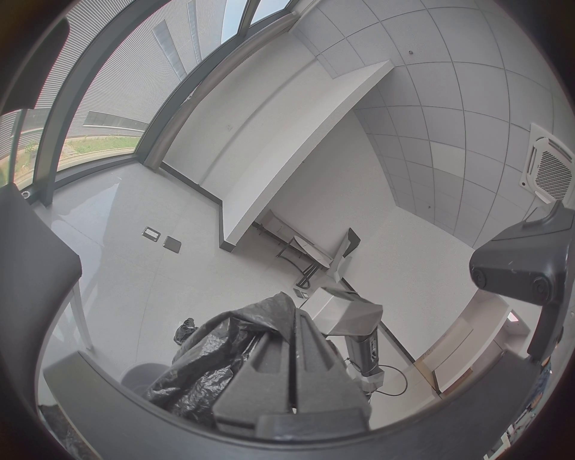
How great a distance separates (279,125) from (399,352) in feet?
16.82

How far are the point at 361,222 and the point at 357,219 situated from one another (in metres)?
0.20

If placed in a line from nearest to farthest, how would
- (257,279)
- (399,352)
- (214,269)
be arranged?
(214,269), (257,279), (399,352)

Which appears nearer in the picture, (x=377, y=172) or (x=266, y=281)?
(x=266, y=281)

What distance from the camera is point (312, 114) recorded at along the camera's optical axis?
4.881 feet

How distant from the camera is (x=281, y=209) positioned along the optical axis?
2.77m

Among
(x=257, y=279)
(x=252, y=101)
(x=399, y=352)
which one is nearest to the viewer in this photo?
(x=257, y=279)

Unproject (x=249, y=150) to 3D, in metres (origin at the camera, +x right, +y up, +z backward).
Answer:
(-0.581, 1.227, -2.175)

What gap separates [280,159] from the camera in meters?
1.41

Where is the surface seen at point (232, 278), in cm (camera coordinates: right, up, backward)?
(-44.7, -38.6, -119.7)

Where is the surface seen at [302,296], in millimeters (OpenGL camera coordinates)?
(190, -793, -1807)

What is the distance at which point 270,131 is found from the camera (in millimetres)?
2136

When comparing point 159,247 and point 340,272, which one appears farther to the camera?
point 340,272

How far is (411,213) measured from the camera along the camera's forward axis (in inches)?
139.81

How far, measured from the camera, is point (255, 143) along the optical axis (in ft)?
7.06

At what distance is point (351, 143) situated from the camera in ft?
8.74

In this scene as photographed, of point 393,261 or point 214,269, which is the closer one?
point 214,269

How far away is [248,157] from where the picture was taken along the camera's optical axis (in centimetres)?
222.2

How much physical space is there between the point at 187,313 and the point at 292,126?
2.13 meters

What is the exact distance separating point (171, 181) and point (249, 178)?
1056 millimetres

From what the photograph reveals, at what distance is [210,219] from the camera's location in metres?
1.75

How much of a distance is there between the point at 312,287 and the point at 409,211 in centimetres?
357.0

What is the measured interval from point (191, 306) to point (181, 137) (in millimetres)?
2208
